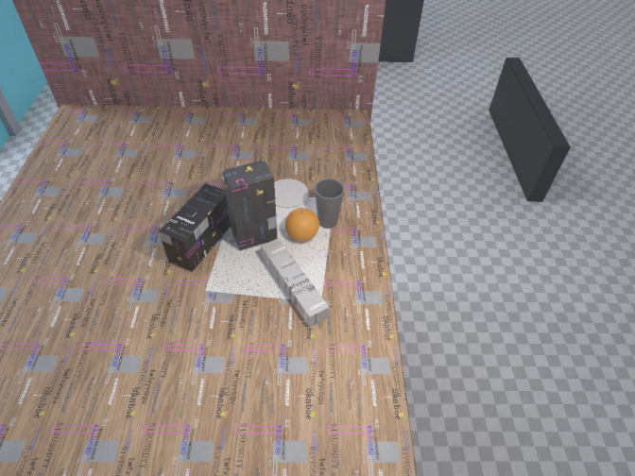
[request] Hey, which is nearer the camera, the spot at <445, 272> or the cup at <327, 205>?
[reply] cup at <327, 205>
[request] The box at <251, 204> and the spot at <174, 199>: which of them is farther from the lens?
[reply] spot at <174, 199>
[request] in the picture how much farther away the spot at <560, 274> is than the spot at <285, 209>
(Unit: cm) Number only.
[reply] 100
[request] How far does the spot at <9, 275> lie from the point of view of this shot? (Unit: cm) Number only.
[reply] 101
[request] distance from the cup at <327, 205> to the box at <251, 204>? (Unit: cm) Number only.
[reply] 17
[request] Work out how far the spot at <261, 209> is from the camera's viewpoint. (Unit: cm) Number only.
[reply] 100
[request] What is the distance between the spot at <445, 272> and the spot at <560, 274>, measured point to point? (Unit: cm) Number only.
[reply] 52
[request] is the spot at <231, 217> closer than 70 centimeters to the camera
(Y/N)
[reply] N.
